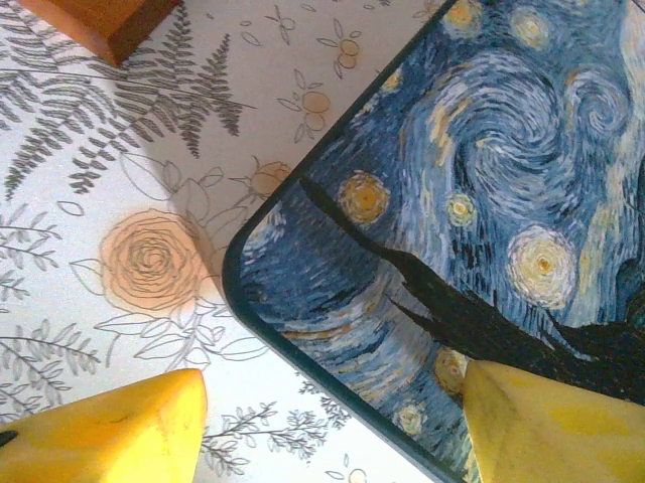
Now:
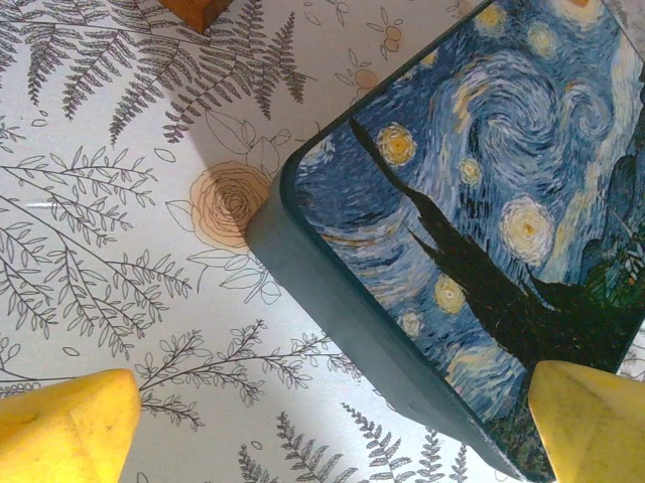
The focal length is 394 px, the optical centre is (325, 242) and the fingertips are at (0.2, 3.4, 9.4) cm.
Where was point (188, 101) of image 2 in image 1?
[101, 144]
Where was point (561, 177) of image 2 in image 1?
[576, 192]
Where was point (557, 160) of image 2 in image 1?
[569, 171]
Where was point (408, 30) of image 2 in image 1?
[367, 43]
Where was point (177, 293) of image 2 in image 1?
[82, 369]
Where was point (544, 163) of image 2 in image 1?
[553, 179]
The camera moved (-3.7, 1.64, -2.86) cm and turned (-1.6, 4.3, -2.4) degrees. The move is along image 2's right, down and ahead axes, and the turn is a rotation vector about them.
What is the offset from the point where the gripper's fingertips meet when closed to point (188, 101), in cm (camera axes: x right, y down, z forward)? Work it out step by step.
Match in image 1: (101, 144)
Lens distortion: small
With the camera's turn undone = (101, 144) rotated by (1.6, -4.3, 2.4) degrees = (63, 117)
Shift in x = 63 - 188 = -125 px
Pixels from centre = 63 - 325 = -262 px
Depth = (focal length * move right - pixels from centre * move ahead) / shift = (394 * (-3.7) - (-262) * (-2.86)) / (-125) = (-1457.8 - 749.32) / (-125) = -2207.12 / (-125) = 17.7 cm
Right of the camera = (x - centre x) * depth / focal length = (188 - 325) * 17.7 / 394 = -6.2 cm
Down from the camera = (y - centre y) * depth / focal length = (101 - 242) * 17.7 / 394 = -6.3 cm
From the fingertips = (right, down, depth) - fingertips = (-6.2, -6.3, 17.7) - (0.2, 3.4, 9.4) = (-6.4, -9.7, 8.3) cm
Would closing now pinch that exact spot? no
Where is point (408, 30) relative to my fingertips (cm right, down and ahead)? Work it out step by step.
Match in image 1: (367, 43)
Lens distortion: small
With the camera's turn undone = (367, 43) rotated by (1.6, -4.3, 2.4) degrees = (346, 32)
Shift in x = 346 - 408 = -62 px
Pixels from centre = 346 - 325 = 21 px
Depth = (focal length * move right - pixels from centre * move ahead) / shift = (394 * (-3.7) - 21 * (-2.86)) / (-62) = (-1457.8 - (-60.06)) / (-62) = -1397.74 / (-62) = 22.5 cm
Right of the camera = (x - centre x) * depth / focal length = (408 - 325) * 22.5 / 394 = 4.7 cm
Down from the camera = (y - centre y) * depth / focal length = (30 - 242) * 22.5 / 394 = -12.1 cm
From the fingertips = (right, down, depth) - fingertips = (4.7, -12.1, 22.5) - (0.2, 3.4, 9.4) = (4.5, -15.5, 13.1) cm
Would closing now pinch that exact spot? no
